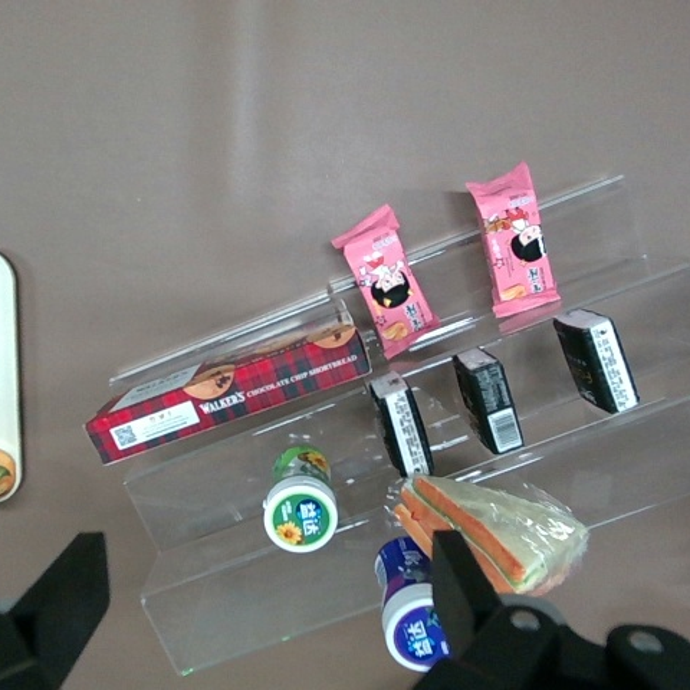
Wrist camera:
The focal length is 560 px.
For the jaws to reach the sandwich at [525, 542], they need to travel 14 cm to the right, 9 cm down and 18 cm forward.
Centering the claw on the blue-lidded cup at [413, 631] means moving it 8 cm to the right and 16 cm down.
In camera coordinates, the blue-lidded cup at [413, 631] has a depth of 35 cm.
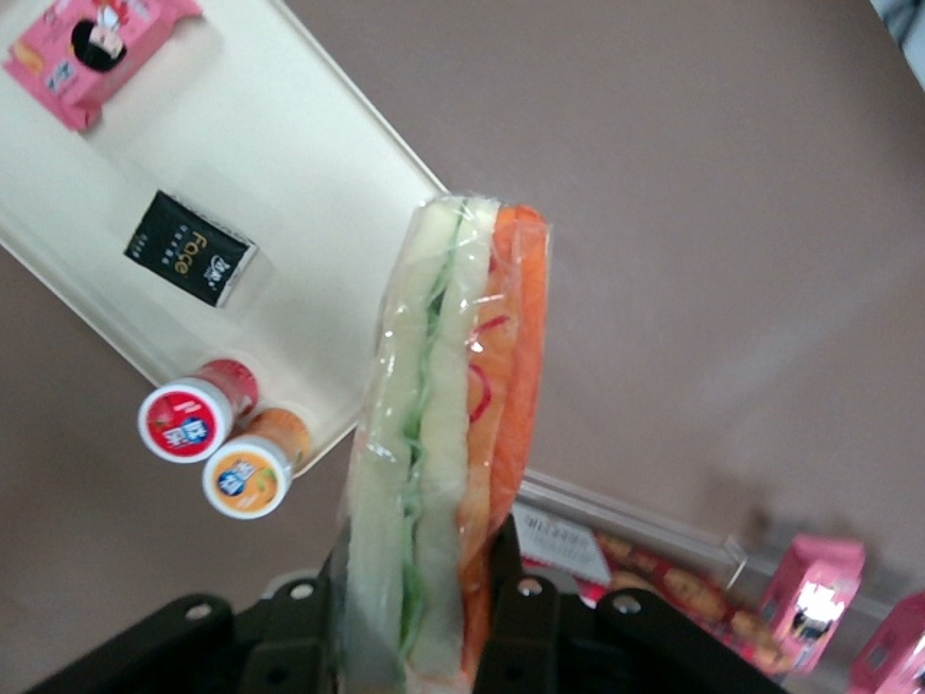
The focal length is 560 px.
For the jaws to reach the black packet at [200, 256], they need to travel 18 cm to the left, 9 cm up and 25 cm forward.
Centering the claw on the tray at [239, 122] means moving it 16 cm to the left and 18 cm up.
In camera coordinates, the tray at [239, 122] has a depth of 40 cm.
